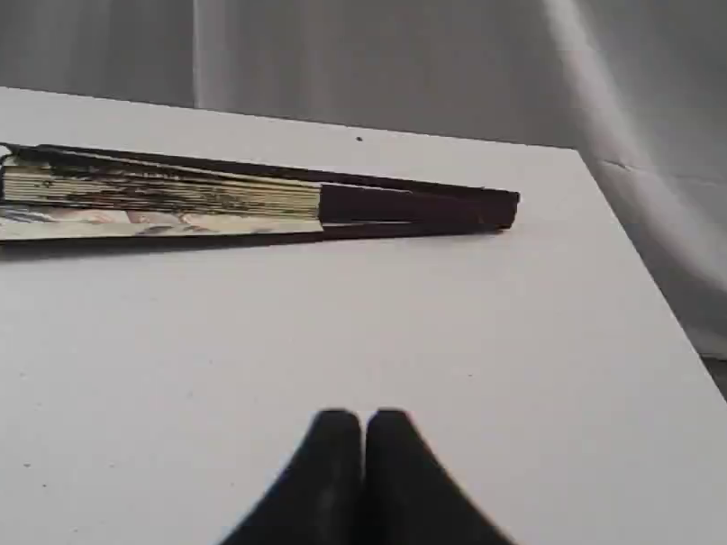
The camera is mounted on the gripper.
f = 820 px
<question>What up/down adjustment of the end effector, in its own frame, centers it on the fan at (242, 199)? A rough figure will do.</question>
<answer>7 centimetres down</answer>
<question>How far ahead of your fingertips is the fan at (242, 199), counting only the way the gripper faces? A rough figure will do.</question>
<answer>roughly 41 centimetres</answer>
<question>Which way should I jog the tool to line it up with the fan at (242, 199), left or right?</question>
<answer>left</answer>
